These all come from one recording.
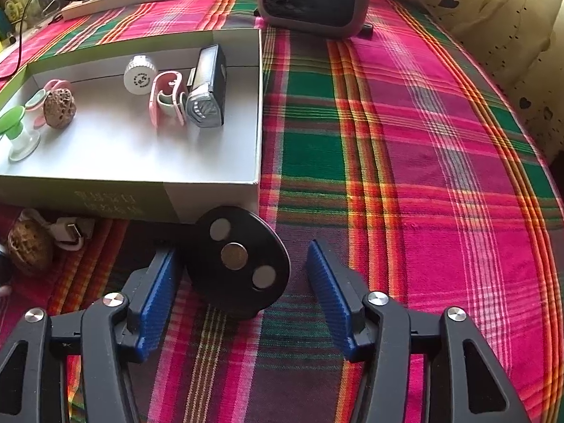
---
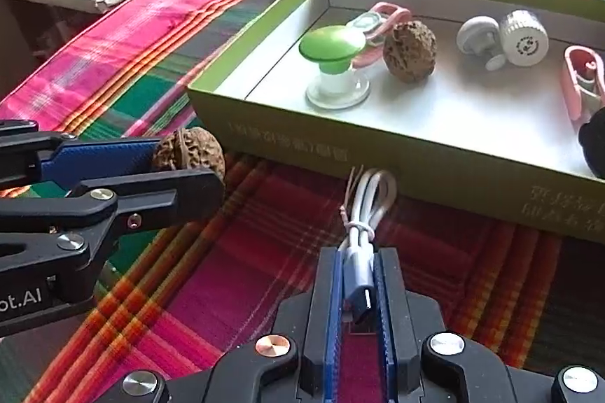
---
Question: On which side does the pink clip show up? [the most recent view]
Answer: Right.

